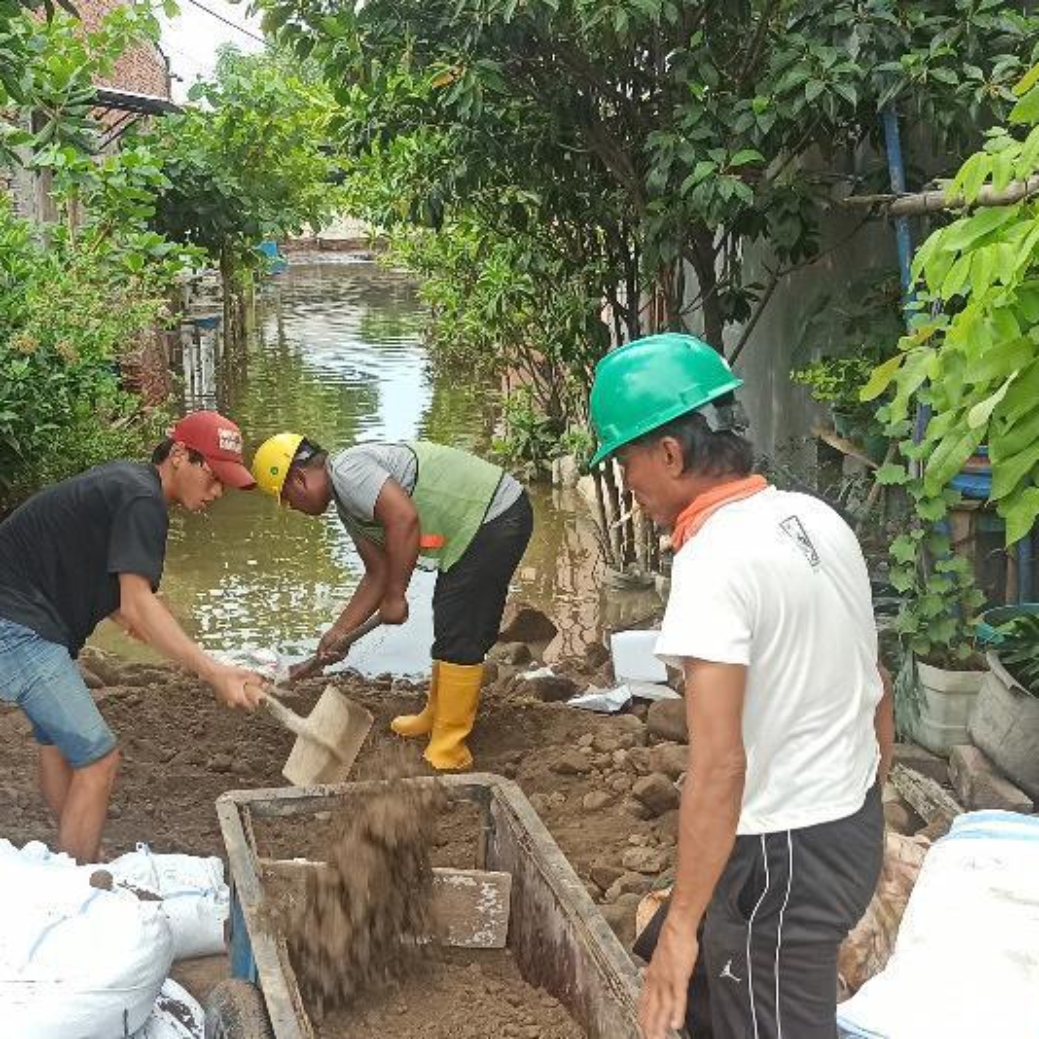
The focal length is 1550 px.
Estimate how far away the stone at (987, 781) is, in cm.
497.7
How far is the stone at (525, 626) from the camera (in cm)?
821.9
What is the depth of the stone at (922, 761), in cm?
533.6
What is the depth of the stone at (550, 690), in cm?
701.6
